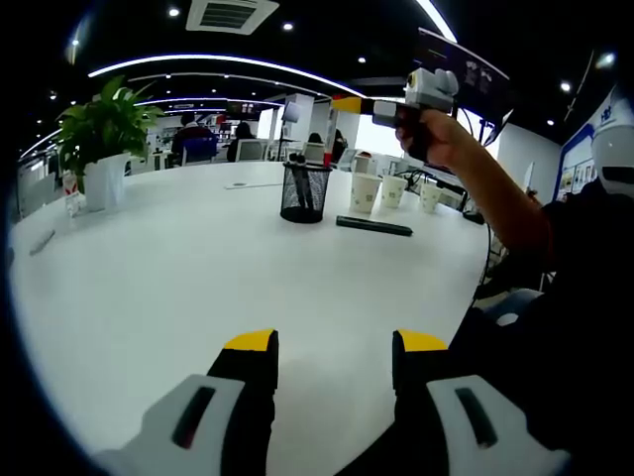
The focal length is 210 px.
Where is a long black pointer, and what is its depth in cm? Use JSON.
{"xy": [373, 226], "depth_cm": 38.6}
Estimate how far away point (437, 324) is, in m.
0.18
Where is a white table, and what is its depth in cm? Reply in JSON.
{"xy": [198, 278], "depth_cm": 19.0}
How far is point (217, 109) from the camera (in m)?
4.82
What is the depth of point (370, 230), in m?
0.39
